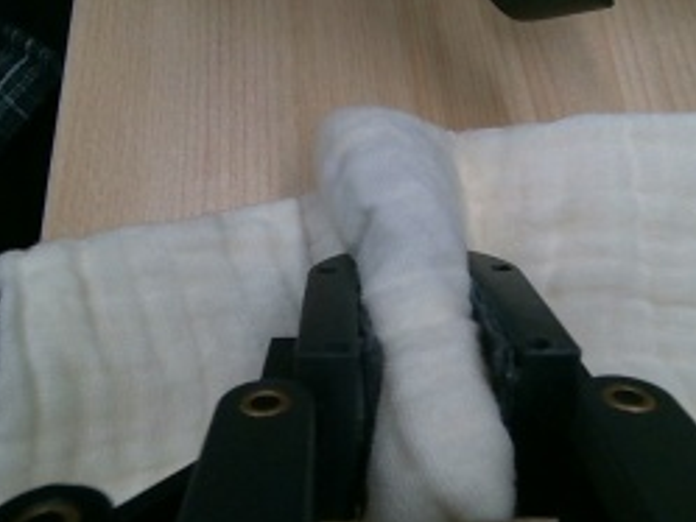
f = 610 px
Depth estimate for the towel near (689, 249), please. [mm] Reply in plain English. Seen from the camera, the towel near (689, 249) lies at a depth of 94 mm.
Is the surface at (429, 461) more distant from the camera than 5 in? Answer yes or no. No.
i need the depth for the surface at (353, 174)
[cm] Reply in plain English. In camera coordinates, the surface at (353, 174) has a depth of 9.7 cm.
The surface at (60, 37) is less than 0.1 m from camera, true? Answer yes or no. No.
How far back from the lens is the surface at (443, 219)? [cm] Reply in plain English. The range from the camera to the surface at (443, 219) is 9.1 cm.
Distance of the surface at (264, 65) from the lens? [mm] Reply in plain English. Looking through the camera, the surface at (264, 65) is about 143 mm away.
